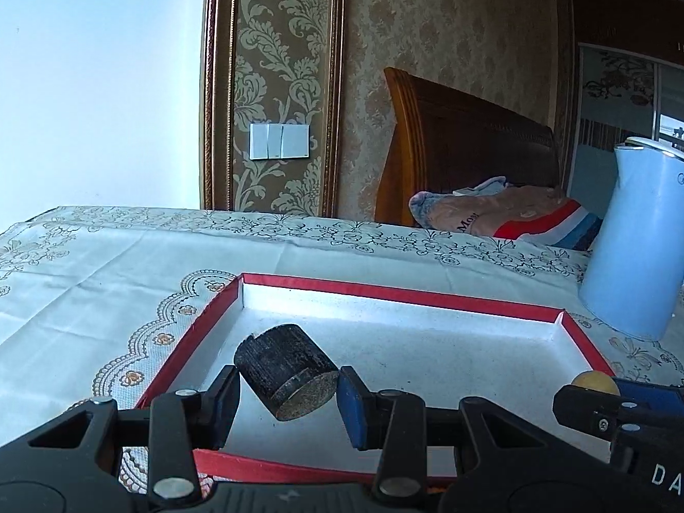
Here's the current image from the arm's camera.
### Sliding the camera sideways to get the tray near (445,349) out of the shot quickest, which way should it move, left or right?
left

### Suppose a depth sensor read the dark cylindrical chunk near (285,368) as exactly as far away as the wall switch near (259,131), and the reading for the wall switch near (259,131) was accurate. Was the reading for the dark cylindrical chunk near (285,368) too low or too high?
too high

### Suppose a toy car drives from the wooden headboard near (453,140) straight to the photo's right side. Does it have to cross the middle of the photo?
no

